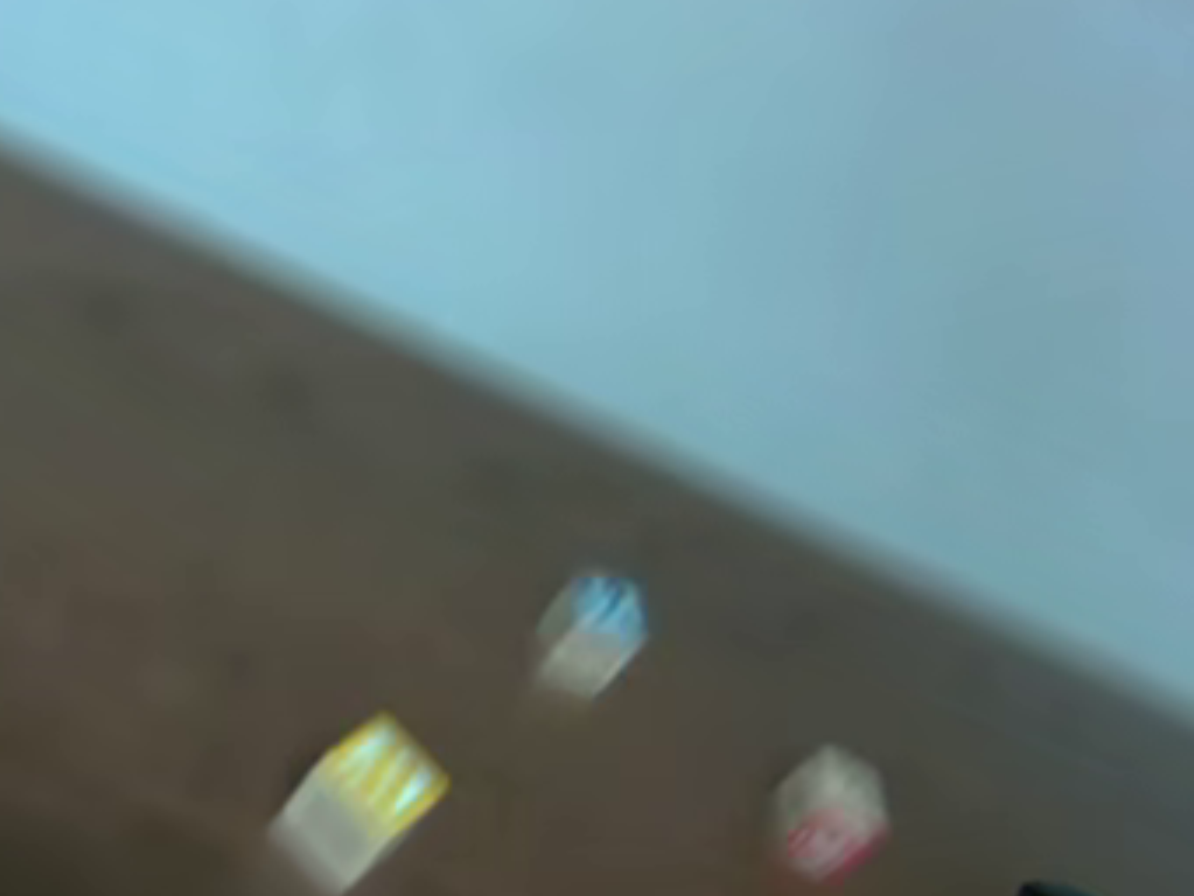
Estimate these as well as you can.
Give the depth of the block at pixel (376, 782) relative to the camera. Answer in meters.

Approximately 0.33 m.

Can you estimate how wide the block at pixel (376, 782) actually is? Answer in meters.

0.03 m or so.

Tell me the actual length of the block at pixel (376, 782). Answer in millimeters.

Approximately 49 mm.

